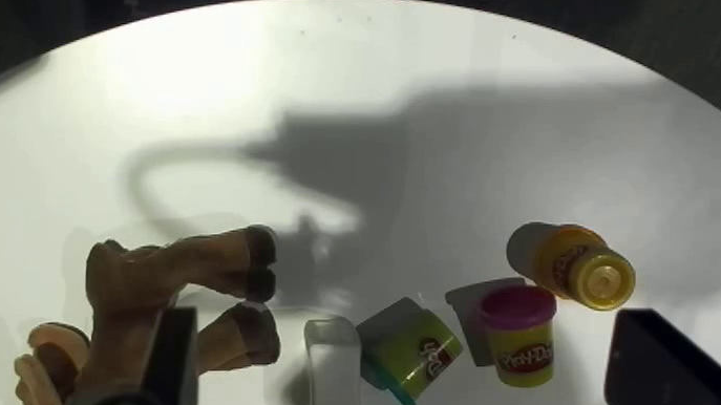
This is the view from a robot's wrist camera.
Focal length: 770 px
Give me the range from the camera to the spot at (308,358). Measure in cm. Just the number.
54.5
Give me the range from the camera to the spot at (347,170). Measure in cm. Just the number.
52.3
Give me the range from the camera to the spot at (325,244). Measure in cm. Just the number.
53.1
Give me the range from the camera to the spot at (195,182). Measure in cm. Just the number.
51.2
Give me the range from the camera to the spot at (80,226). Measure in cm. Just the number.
50.8
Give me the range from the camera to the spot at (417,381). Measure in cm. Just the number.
50.0
